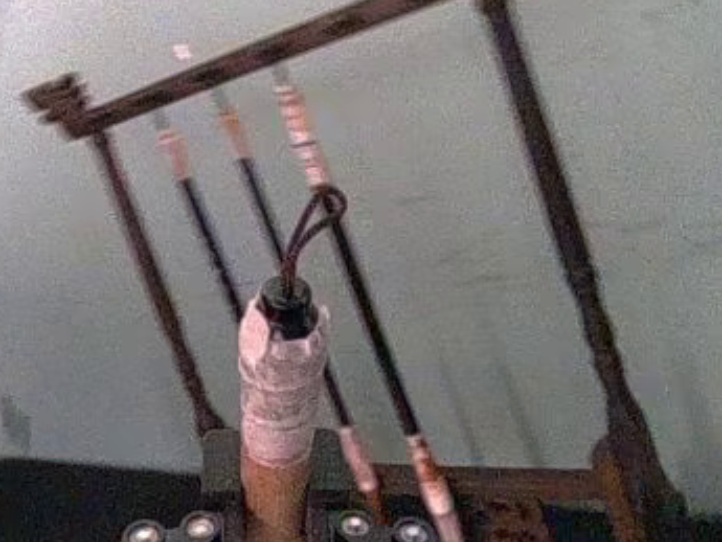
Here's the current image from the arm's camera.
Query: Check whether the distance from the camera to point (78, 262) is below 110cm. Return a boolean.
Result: true
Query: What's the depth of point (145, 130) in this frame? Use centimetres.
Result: approx. 61cm
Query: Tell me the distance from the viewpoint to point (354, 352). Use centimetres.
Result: approx. 61cm
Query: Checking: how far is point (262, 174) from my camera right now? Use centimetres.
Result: approx. 58cm
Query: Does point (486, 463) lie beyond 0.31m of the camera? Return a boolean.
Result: true
